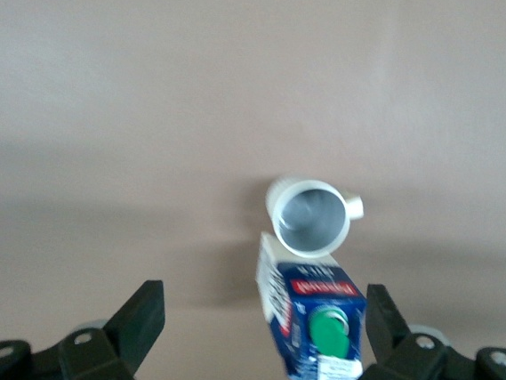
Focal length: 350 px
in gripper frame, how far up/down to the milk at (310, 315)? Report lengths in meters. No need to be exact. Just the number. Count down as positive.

0.06

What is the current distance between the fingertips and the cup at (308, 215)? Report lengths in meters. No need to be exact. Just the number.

0.31

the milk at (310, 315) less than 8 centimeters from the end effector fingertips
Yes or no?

No.

